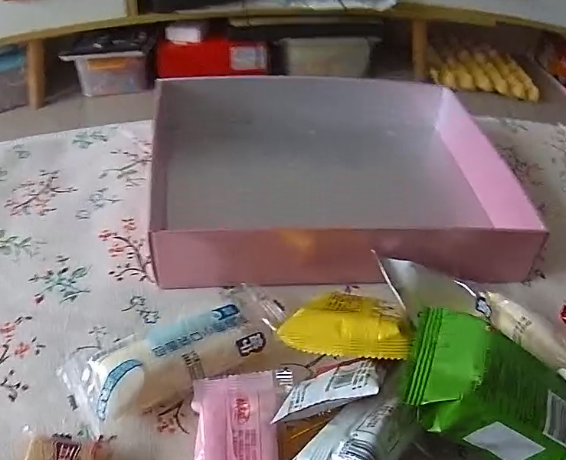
Where along the depth axis is the spot at pixel (x=192, y=70), counting from the camera?
116 centimetres
How far back from the lens is the empty pink box seen at (x=348, y=261)?
34 centimetres
From where this photo was taken, how far away is the yellow packet seen at (x=348, y=326)?
25 centimetres
Looking at this photo, what's the depth of the green packet seen at (x=489, y=395)?
22 centimetres
Is the spot at pixel (x=281, y=415) more remote from the camera than the spot at pixel (x=65, y=55)? True or false?
False
